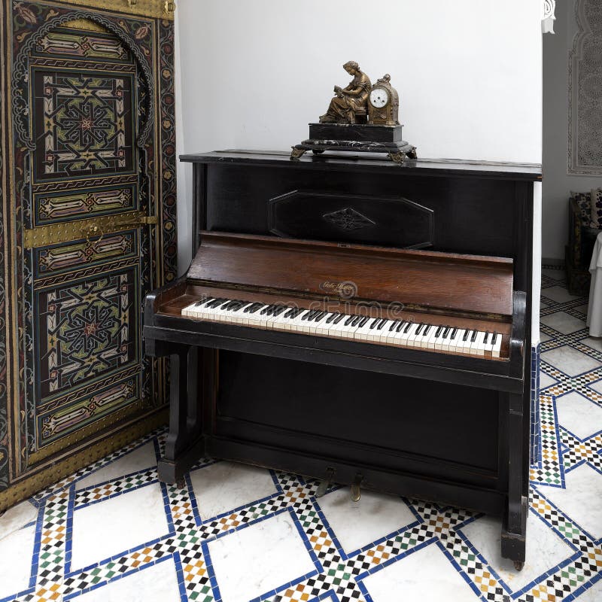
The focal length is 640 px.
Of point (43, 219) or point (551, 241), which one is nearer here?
point (43, 219)

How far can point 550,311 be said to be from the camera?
5.64m

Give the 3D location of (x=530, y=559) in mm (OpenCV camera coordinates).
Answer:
(877, 986, 2459)

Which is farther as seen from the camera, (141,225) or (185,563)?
(141,225)

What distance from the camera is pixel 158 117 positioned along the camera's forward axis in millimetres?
3131

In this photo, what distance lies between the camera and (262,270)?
269 cm

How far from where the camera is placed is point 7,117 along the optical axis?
2.50 m

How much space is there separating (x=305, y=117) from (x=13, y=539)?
7.38ft

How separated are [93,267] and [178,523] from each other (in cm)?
120

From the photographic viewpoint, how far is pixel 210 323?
2.52 meters

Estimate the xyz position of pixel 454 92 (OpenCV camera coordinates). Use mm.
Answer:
(681, -928, 2867)

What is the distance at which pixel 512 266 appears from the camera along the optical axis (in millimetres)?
2420

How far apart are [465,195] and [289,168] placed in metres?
0.74

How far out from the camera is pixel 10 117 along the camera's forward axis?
8.23ft

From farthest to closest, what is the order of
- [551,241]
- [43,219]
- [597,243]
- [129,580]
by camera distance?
[551,241]
[597,243]
[43,219]
[129,580]

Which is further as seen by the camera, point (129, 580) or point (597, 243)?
point (597, 243)

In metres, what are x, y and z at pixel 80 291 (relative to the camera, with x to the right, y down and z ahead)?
(-1.00, -0.04, 2.93)

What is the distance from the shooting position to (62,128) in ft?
8.99

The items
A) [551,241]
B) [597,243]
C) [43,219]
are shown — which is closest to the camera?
[43,219]

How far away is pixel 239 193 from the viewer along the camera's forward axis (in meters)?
2.82

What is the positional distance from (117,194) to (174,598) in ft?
5.82

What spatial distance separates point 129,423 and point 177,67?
5.98ft

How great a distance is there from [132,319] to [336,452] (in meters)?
1.20
